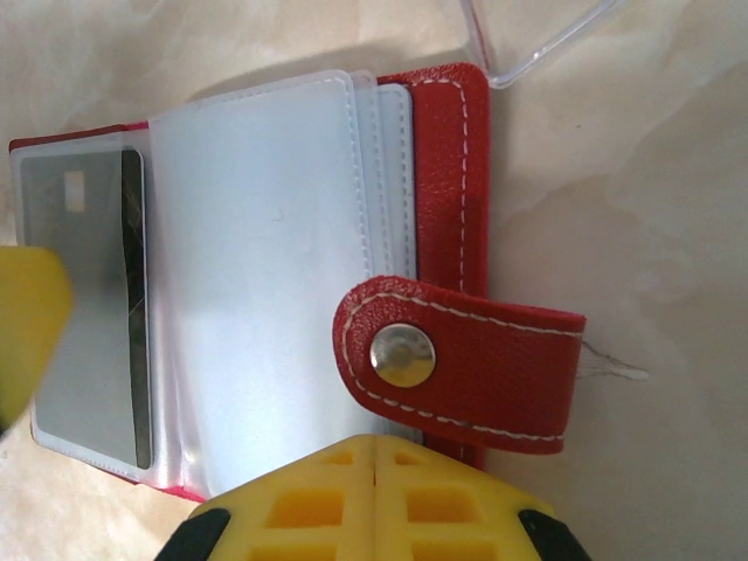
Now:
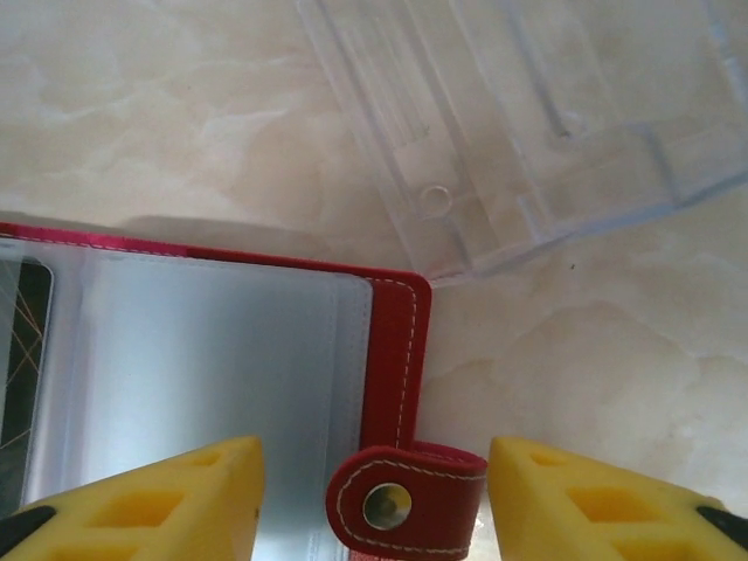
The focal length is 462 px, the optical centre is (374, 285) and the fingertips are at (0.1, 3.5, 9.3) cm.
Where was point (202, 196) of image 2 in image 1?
[250, 52]
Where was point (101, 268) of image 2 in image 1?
[152, 132]
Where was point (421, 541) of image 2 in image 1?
[459, 411]
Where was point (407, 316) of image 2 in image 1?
[456, 124]
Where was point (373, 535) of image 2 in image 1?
[391, 394]
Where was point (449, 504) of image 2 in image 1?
[500, 362]
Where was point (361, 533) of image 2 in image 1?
[376, 390]
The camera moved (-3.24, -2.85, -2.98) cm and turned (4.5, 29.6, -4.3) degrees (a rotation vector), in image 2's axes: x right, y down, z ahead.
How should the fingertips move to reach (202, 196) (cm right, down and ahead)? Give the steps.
In image 1: (250, 52)
Lens distortion: small
Without the rotation = (250, 52) rotated by (-4.5, -29.6, 4.3) degrees = (-41, 8)
Disparity in x = -41 - 202 = -243 px
Pixels from centre = -41 - 374 = -415 px
Depth = (focal length × move right - pixels from centre × move ahead) / disparity = (462 × (-3.24) - (-415) × (-2.98)) / (-243) = (-1496.88 - 1236.7) / (-243) = -2733.58 / (-243) = 11.2 cm
Right of the camera = (x - centre x) × depth / focal length = (202 - 374) × 11.2 / 462 = -4.2 cm
Down from the camera = (y - centre y) × depth / focal length = (196 - 285) × 11.2 / 462 = -2.2 cm
From the fingertips = (right, down, depth) - fingertips = (-4.2, -2.2, 11.2) - (0.1, 3.5, 9.3) = (-4.3, -5.7, 1.9) cm
Between the fingers? no
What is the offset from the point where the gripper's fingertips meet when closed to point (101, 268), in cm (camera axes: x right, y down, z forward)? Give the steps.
In image 1: (152, 132)
Lens distortion: small
Without the rotation = (152, 132) rotated by (-4.5, -29.6, 4.3) degrees = (-251, 64)
Disparity in x = -251 - 101 = -352 px
Pixels from centre = -251 - 374 = -625 px
Depth = (focal length × move right - pixels from centre × move ahead) / disparity = (462 × (-3.24) - (-625) × (-2.98)) / (-352) = (-1496.88 - 1862.5) / (-352) = -3359.38 / (-352) = 9.5 cm
Right of the camera = (x - centre x) × depth / focal length = (101 - 374) × 9.5 / 462 = -5.6 cm
Down from the camera = (y - centre y) × depth / focal length = (268 - 285) × 9.5 / 462 = -0.3 cm
From the fingertips = (right, down, depth) - fingertips = (-5.6, -0.3, 9.5) - (0.1, 3.5, 9.3) = (-5.7, -3.8, 0.2) cm
Between the fingers? no
